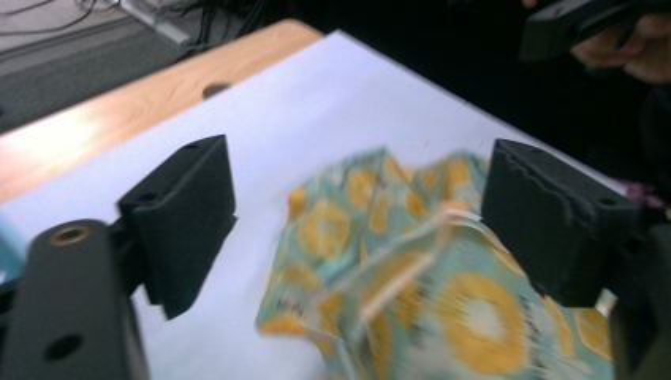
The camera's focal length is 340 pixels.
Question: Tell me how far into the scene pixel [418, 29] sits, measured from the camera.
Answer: approx. 111.4 cm

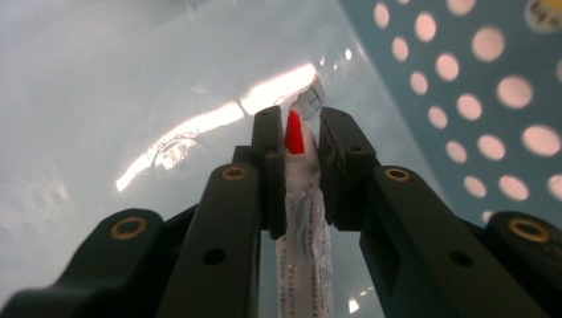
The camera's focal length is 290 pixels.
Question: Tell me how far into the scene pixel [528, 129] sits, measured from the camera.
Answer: approx. 8.0 cm

